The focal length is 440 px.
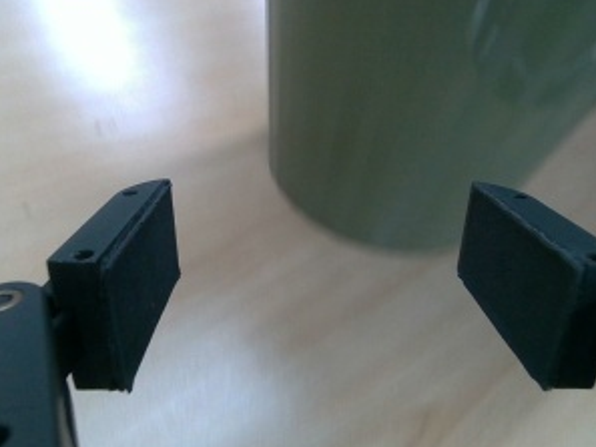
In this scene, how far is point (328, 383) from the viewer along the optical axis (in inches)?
8.11

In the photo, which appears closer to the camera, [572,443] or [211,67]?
[572,443]

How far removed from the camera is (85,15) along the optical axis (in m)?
0.394

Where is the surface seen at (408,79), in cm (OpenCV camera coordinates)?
(4.3, -5.6, 16.8)

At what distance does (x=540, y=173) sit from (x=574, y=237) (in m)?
0.279

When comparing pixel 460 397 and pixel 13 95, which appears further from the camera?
pixel 13 95

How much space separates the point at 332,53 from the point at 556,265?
129 millimetres

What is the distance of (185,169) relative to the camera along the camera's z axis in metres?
0.283

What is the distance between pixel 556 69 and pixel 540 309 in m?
0.118

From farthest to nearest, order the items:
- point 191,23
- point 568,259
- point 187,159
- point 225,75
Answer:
point 191,23 > point 225,75 > point 187,159 > point 568,259

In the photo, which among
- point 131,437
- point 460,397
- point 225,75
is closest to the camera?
point 131,437

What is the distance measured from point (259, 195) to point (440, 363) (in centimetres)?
14.3

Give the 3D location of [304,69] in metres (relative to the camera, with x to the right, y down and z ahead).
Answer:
(0.003, -0.069, 0.194)

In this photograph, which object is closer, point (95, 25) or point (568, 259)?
point (568, 259)

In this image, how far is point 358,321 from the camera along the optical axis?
229 mm

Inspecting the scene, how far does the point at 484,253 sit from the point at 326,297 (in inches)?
5.45

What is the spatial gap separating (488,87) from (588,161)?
0.239 meters

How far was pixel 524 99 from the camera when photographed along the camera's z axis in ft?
0.562

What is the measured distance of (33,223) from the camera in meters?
0.243

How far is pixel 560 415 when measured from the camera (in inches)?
8.25

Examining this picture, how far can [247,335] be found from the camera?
21.6 centimetres

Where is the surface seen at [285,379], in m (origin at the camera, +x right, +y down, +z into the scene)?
(-0.006, 0.074, 0.205)

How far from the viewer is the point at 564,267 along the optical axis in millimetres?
77
